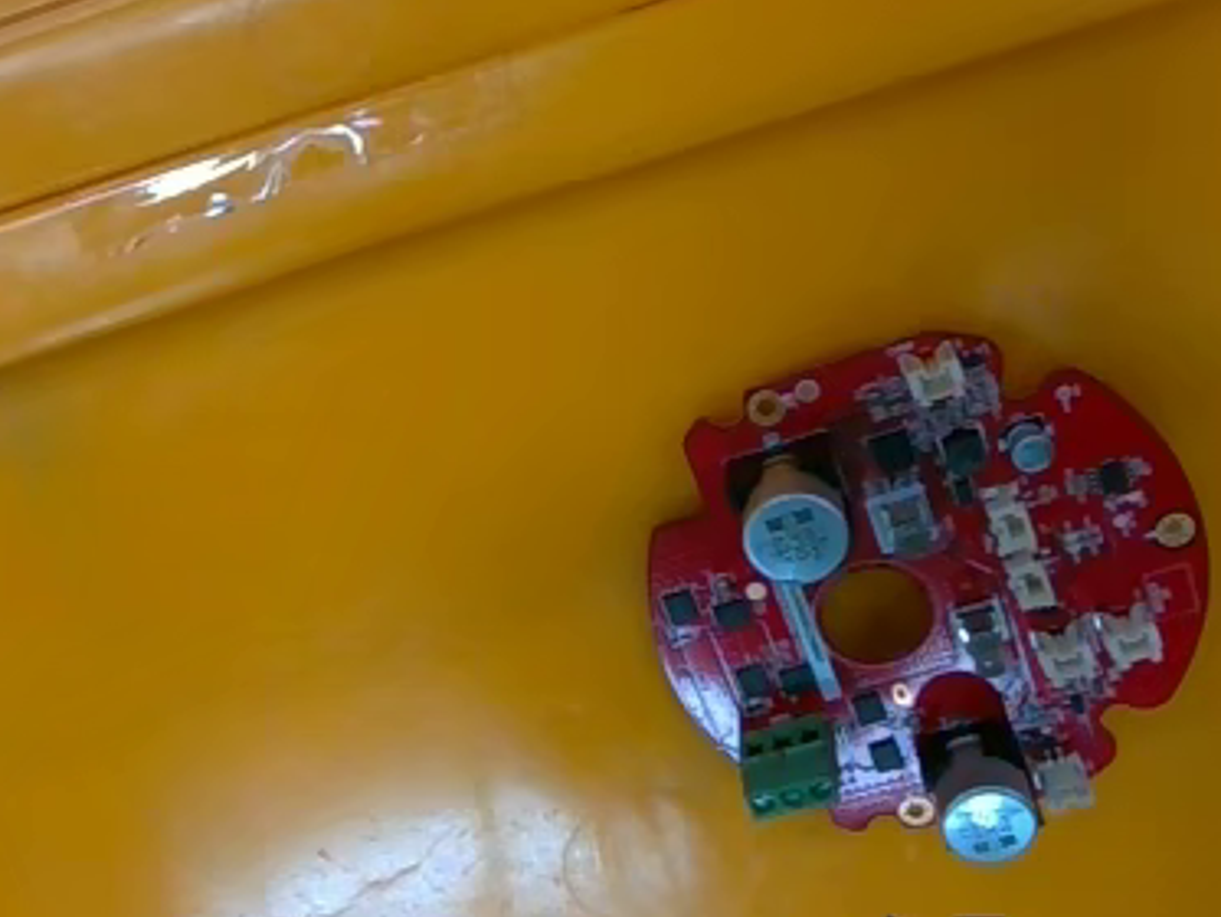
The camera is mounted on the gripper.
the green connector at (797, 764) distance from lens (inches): 8
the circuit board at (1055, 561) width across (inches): 4
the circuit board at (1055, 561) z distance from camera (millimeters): 209
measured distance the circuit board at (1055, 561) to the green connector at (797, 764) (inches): 2
